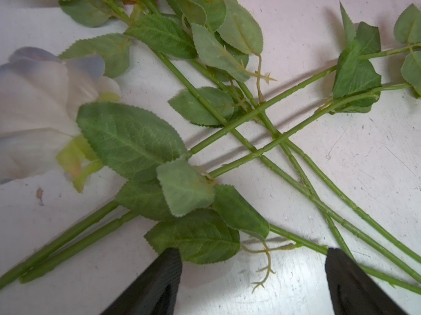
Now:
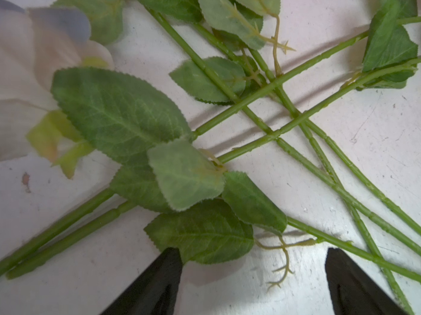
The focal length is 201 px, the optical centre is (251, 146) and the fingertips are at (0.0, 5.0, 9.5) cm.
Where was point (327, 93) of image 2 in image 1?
[304, 117]
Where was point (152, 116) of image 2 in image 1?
[156, 139]
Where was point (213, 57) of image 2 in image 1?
[205, 87]
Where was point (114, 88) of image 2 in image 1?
[126, 118]
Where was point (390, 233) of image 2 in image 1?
[361, 238]
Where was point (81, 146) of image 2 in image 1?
[95, 164]
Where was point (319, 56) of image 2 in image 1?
[296, 86]
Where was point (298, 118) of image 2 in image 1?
[279, 138]
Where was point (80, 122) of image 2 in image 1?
[97, 145]
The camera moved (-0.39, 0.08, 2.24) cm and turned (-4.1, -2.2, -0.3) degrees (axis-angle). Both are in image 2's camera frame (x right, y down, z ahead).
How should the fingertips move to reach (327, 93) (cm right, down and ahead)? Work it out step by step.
Match in image 1: (304, 117)
Lens distortion: small
Corrected for the turn = (304, 117) rotated by (4.1, 2.2, 0.3) degrees = (313, 102)
Shift in x = 313 - 327 = -14 px
Pixels from centre = 313 - 251 = 62 px
Depth = (focal length × move right - pixels from centre × move ahead) / shift = (201 × (-0.39) - 62 × 2.24) / (-14) = (-78.39 - 138.88) / (-14) = -217.27 / (-14) = 15.5 cm
Right of the camera ≈ 5.8 cm
Down from the camera ≈ -3.8 cm
From the fingertips = (right, down, depth) - fingertips = (5.8, -3.8, 15.5) - (0.0, 5.0, 9.5) = (5.8, -8.8, 6.0) cm
Would closing now pinch that exact spot? no
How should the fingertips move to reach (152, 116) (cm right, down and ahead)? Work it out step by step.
Match in image 1: (156, 139)
Lens distortion: small
Corrected for the turn = (156, 139) rotated by (4.1, 2.2, 0.3) degrees = (165, 124)
Shift in x = 165 - 152 = 13 px
Pixels from centre = 165 - 251 = -86 px
Depth = (focal length × move right - pixels from centre × move ahead) / shift = (201 × (-0.39) - (-86) × 2.24) / 13 = (-78.39 - (-192.64)) / 13 = 114.25 / 13 = 8.8 cm
Right of the camera = (x - centre x) × depth / focal length = (152 - 251) × 8.8 / 201 = -4.3 cm
Down from the camera = (y - centre y) × depth / focal length = (116 - 146) × 8.8 / 201 = -1.3 cm
From the fingertips = (right, down, depth) - fingertips = (-4.3, -1.3, 8.8) - (0.0, 5.0, 9.5) = (-4.3, -6.3, -0.7) cm
Would closing now pinch that exact spot? no
